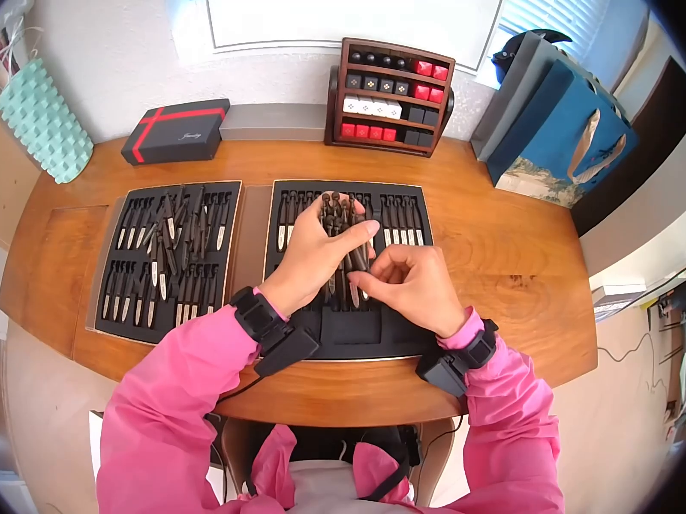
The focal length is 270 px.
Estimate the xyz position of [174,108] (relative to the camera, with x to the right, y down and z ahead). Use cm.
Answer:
(-32.1, -28.6, 37.2)

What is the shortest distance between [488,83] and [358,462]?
2.375 feet

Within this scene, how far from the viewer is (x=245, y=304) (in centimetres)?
22.9

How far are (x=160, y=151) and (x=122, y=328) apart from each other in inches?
11.76

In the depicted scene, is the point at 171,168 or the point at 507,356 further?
the point at 171,168

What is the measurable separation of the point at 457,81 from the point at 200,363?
1.774 feet

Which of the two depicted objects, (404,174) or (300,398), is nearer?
(300,398)

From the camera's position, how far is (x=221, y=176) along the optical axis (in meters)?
0.378

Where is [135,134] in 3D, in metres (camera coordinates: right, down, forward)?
(-0.383, -0.228, 0.340)

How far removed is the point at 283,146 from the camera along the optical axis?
0.415m

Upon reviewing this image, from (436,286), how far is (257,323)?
17.6 cm

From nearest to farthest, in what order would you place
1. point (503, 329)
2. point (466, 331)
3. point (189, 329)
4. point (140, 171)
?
point (189, 329)
point (466, 331)
point (503, 329)
point (140, 171)

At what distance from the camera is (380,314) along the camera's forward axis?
31.3 cm

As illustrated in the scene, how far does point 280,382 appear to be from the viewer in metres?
0.277

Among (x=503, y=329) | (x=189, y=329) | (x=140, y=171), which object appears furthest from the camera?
(x=140, y=171)

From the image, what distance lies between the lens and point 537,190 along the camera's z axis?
42.2 cm

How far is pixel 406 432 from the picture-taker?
1.677 ft

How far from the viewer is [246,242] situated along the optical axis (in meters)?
0.342

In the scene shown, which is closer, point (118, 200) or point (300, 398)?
point (300, 398)

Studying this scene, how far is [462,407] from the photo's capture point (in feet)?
0.954

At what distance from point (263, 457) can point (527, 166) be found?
69.8cm

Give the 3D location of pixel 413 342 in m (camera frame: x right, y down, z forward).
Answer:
(0.087, 0.105, 0.303)

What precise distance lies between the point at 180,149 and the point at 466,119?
0.525 meters
